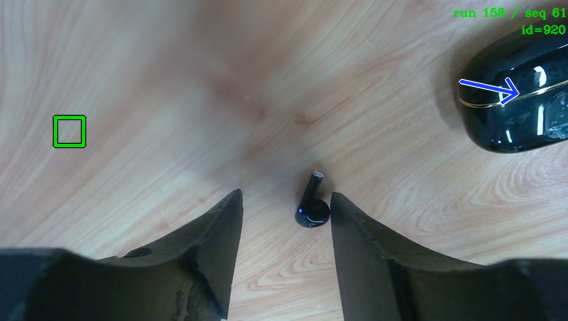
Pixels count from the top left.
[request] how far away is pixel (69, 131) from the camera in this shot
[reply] ~14.2cm
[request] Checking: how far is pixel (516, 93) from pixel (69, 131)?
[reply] ~18.9cm
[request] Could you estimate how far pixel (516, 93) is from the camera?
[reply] ~9.3cm
